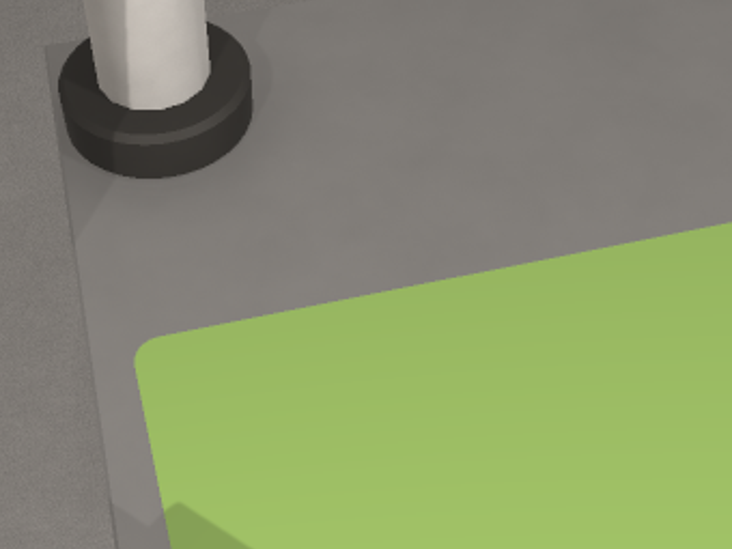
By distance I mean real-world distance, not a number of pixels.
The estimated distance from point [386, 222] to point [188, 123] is 12.4 centimeters.
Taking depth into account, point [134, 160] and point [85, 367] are 100.7 centimeters apart.
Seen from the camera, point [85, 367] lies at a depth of 165.1 centimeters.
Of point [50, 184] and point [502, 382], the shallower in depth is point [502, 382].
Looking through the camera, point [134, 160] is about 69.5 centimeters away.
